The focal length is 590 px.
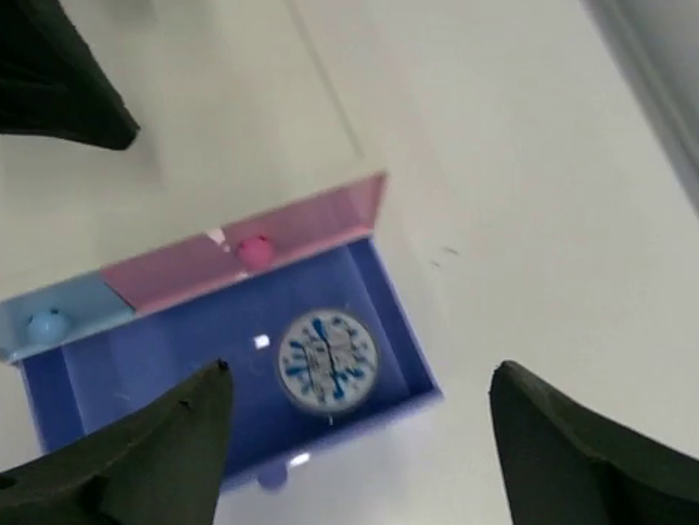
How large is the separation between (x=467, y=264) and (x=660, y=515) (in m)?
0.399

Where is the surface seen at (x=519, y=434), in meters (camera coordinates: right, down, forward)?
(0.035, 0.036, 0.119)

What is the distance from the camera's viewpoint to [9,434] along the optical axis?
394 millimetres

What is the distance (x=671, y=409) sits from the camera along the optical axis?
1.383 feet

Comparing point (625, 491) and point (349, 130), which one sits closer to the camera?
point (625, 491)

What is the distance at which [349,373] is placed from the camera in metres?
0.347

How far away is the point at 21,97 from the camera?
0.195 meters

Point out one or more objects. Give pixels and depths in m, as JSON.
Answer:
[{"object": "pulled-out blue drawer", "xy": [137, 357], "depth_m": 0.417}]

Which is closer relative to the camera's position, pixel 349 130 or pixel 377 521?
pixel 349 130

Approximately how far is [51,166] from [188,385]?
0.705 ft

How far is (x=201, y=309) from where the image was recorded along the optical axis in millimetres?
431

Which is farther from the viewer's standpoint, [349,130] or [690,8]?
[690,8]

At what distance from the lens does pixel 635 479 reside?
0.072 meters

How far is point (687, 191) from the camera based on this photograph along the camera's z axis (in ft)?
1.602

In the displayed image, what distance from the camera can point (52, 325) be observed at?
0.299 meters

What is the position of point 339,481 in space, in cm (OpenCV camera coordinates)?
(-0.7, 14.9, 39.4)

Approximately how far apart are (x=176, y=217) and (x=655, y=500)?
0.256 m

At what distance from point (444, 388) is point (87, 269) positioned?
25.5 cm
